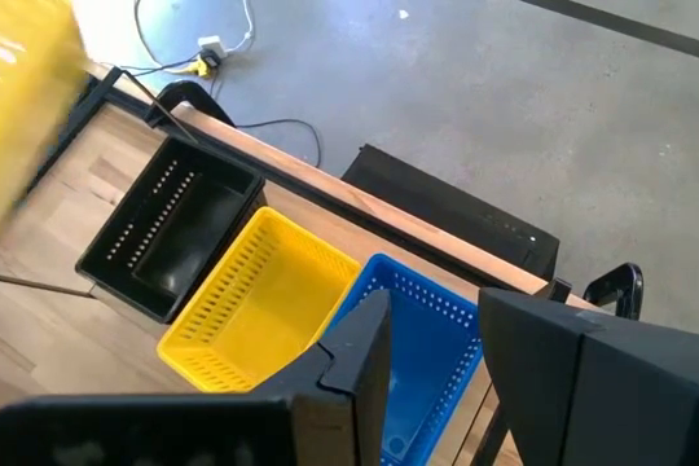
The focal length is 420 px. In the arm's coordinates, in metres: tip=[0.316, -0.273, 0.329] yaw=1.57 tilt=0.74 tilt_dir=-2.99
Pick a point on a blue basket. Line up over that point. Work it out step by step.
Blue basket: at (436, 348)
Where the gripper would land: (452, 371)
Error right in the image ≈ -0.014 m
Error up in the image ≈ 0.021 m
Image right, in the arm's axes = (cos(yaw), sin(yaw)) = (cos(1.57), sin(1.57)) = (0.001, 1.000)
Image up, in the arm's axes = (-sin(yaw), cos(yaw)) = (-1.000, 0.001)
Move = error right × image right + error up × image up = -0.014 × (0.001, 1.000) + 0.021 × (-1.000, 0.001) = (-0.021, -0.014) m
Target = tip + move = (0.316, -0.273) + (-0.021, -0.014) = (0.295, -0.287) m
Length of the move = √((-0.021)² + (-0.014)²) = 0.025 m
Lined up to begin with (within 0.02 m)? 0.025 ≥ 0.02, so no
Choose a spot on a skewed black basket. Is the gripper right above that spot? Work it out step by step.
Skewed black basket: at (189, 205)
Where the gripper would land: (452, 371)
Error right in the image ≈ -0.276 m
Error up in the image ≈ 0.170 m
Image right, in the arm's axes = (cos(yaw), sin(yaw)) = (cos(1.57), sin(1.57)) = (0.001, 1.000)
Image up, in the arm's axes = (-sin(yaw), cos(yaw)) = (-1.000, 0.001)
Move = error right × image right + error up × image up = -0.276 × (0.001, 1.000) + 0.170 × (-1.000, 0.001) = (-0.170, -0.276) m
Target = tip + move = (0.316, -0.273) + (-0.170, -0.276) = (0.146, -0.549) m
Length of the move = √((-0.170)² + (-0.276)²) = 0.324 m
Lined up (within 0.02 m)? 0.324 ≥ 0.02, so no
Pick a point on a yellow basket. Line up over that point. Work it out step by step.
Yellow basket: at (255, 316)
Where the gripper would land: (452, 371)
Error right in the image ≈ -0.194 m
Error up in the image ≈ 0.053 m
Image right, in the arm's axes = (cos(yaw), sin(yaw)) = (cos(1.57), sin(1.57)) = (0.001, 1.000)
Image up, in the arm's axes = (-sin(yaw), cos(yaw)) = (-1.000, 0.001)
Move = error right × image right + error up × image up = -0.194 × (0.001, 1.000) + 0.053 × (-1.000, 0.001) = (-0.053, -0.194) m
Target = tip + move = (0.316, -0.273) + (-0.053, -0.194) = (0.263, -0.467) m
Length of the move = √((-0.053)² + (-0.194)²) = 0.201 m
Lined up to begin with (within 0.02 m)? 0.201 ≥ 0.02, so no
